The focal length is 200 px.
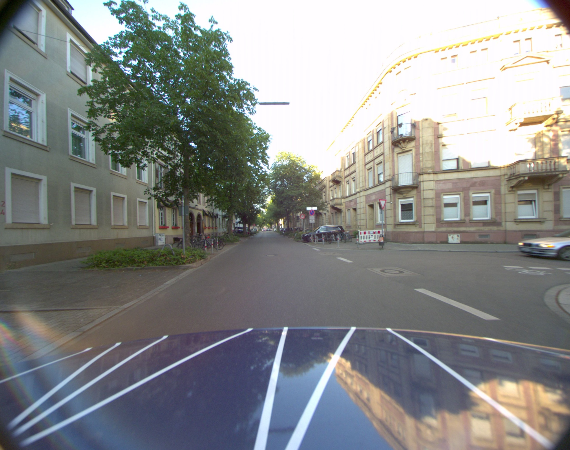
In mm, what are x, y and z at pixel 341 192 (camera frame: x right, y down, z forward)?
(7253, -4549, 26265)

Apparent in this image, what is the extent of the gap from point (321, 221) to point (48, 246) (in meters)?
33.4

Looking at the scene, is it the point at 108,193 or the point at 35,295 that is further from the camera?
the point at 108,193

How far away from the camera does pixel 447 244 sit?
14015 millimetres

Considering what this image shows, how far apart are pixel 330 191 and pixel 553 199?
21731 millimetres

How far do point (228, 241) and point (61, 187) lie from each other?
13032mm

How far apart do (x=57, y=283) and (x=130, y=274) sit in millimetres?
1846

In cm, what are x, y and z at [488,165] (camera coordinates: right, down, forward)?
(1372, -419, 1354)

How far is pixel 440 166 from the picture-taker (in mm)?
14221

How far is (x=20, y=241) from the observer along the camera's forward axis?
25.8 feet

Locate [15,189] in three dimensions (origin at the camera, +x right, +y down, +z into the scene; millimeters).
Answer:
(-10659, -1497, 7875)

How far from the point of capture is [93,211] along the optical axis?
11199mm

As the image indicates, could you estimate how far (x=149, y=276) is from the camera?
23.9ft

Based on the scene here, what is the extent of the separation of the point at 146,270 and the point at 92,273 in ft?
6.10

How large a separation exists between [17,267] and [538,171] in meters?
26.0

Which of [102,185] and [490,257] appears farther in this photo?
[102,185]

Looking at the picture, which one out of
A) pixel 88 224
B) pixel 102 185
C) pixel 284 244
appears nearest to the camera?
pixel 88 224

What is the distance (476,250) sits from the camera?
12248 mm

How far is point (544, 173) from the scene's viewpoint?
38.7 ft

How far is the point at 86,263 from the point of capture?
31.3 ft

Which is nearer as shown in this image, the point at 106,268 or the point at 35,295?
the point at 35,295

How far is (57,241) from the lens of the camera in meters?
9.27

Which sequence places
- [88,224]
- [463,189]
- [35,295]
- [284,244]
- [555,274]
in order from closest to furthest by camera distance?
[35,295] < [555,274] < [88,224] < [463,189] < [284,244]
